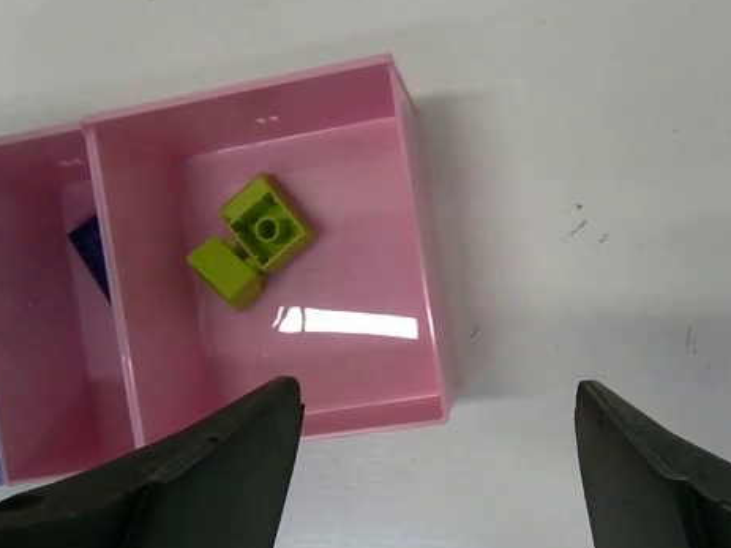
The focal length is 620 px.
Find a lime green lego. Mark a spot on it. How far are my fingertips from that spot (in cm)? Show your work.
Where the fingertips would meet: at (434, 394), depth ≈ 14.9 cm
Lime green lego: at (229, 272), depth ≈ 32.2 cm
Ahead = object depth - fingertip depth = 32.2 - 14.9 = 17.3 cm
Right of the fingertips ≈ -11.4 cm
Down from the fingertips ≈ -4.1 cm
Straight-line distance = √(ahead² + right² + down²) = √(17.3² + (-11.4)² + (-4.1)²) = 21.1 cm
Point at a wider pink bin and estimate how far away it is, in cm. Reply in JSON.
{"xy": [348, 319], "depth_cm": 35.1}
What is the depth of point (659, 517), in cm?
8.5
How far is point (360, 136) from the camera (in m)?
0.348
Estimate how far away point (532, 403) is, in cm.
34.6
